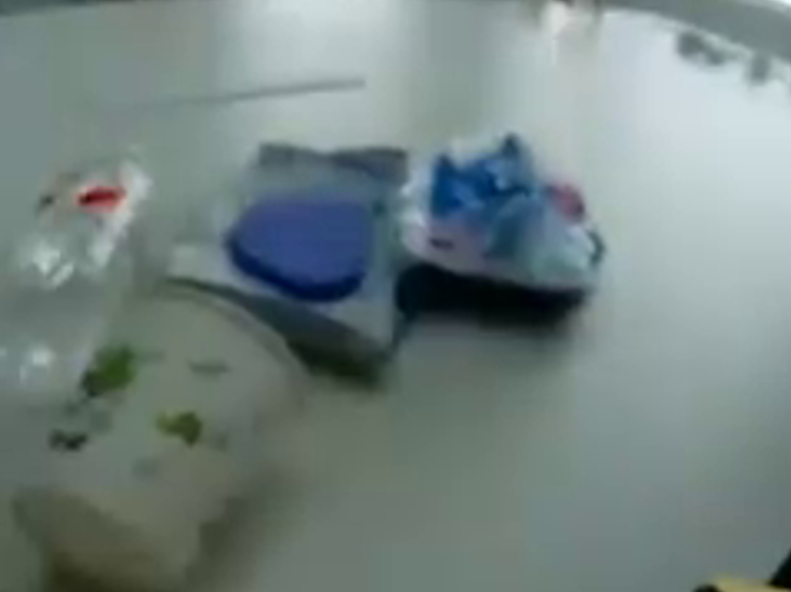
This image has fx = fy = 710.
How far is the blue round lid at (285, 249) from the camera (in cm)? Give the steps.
True span ≈ 7.6 cm
Edge pixels: (227, 249), (370, 249)
Span in pixels = 370 - 227 = 143 px
Distance from the camera = focal length · true span / span in pixels = 710 · 7.6 / 143 = 37.7 cm
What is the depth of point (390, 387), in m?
0.303
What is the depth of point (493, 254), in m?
0.334
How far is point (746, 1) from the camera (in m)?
2.046
